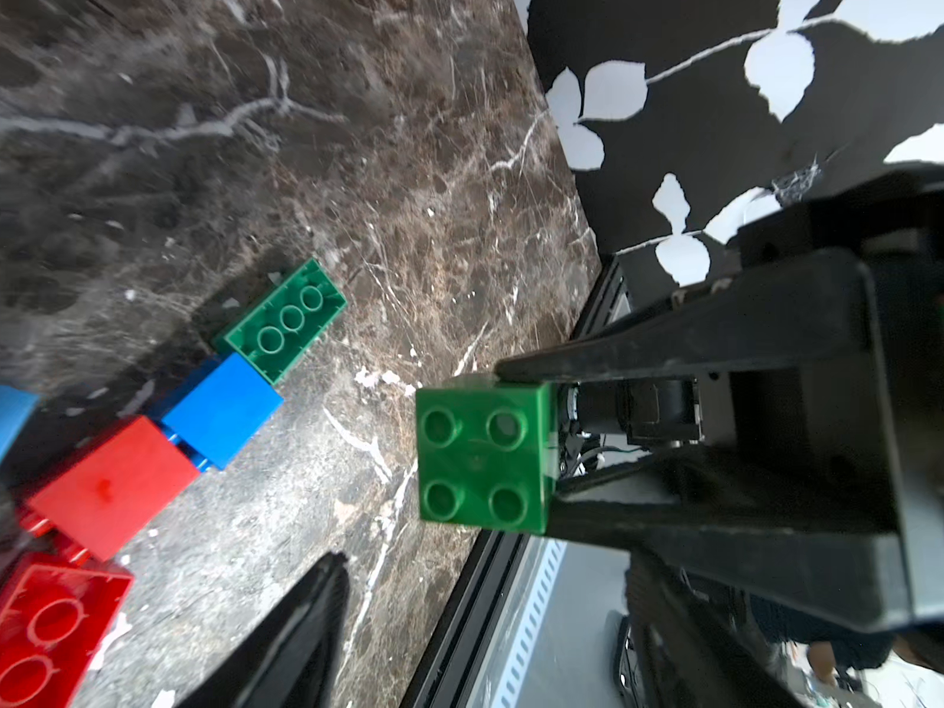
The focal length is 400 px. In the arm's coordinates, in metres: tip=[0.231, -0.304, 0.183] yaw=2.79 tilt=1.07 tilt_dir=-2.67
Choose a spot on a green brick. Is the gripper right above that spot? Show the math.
Green brick: at (487, 454)
Going straight down, the gripper lands at: (219, 504)
Error right in the image: about -0.006 m (as if seen from straight overhead; perspective puts the point's pixel right of the landing spot)
Error up in the image: about 0.025 m
Image right, in the arm's axes = (cos(yaw), sin(yaw)) = (cos(2.79), sin(2.79)) = (-0.939, 0.344)
Image up, in the arm's axes = (-sin(yaw), cos(yaw)) = (-0.344, -0.939)
Move = error right * image right + error up * image up = -0.006 * (-0.939, 0.344) + 0.025 * (-0.344, -0.939) = (-0.003, -0.026) m
Target = tip + move = (0.231, -0.304) + (-0.003, -0.026) = (0.228, -0.330) m
Distance to move = sqrt((-0.003)^2 + (-0.026)^2) = 0.026 m
Lined up (within 0.02 m)? 0.026 >= 0.02, so no
